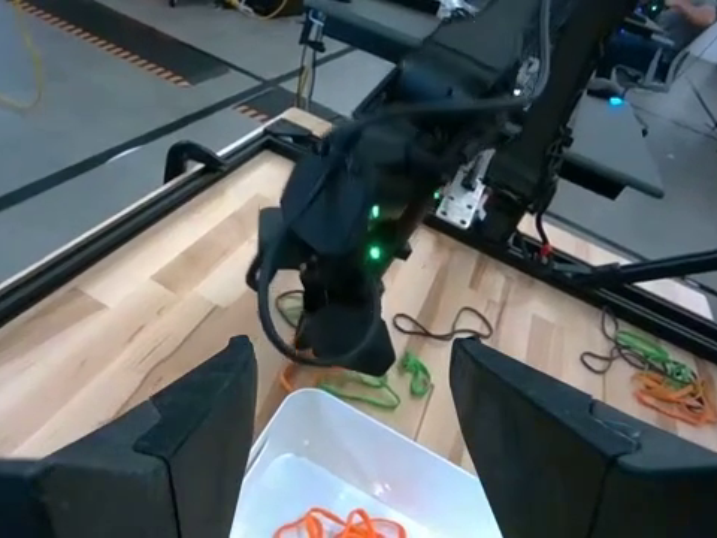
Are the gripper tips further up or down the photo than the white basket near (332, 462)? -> up
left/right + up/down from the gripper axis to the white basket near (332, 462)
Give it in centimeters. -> 0.5 right, then 21.5 down
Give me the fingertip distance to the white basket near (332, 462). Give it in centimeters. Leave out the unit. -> 30.2
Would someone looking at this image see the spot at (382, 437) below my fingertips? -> yes
